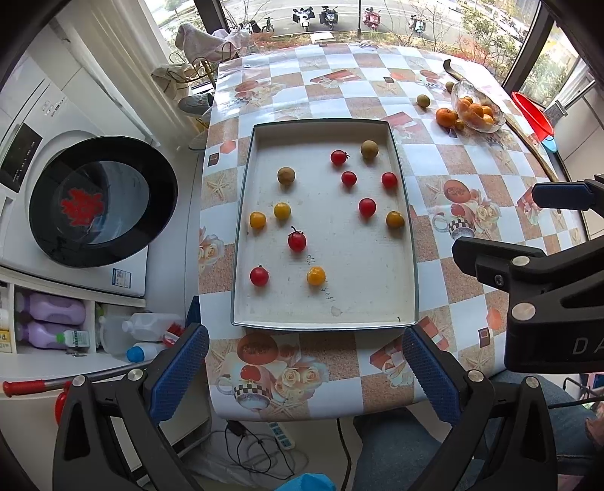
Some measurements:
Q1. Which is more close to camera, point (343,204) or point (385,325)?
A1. point (385,325)

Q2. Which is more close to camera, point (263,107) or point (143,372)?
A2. point (143,372)

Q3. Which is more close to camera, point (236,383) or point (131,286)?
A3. point (236,383)

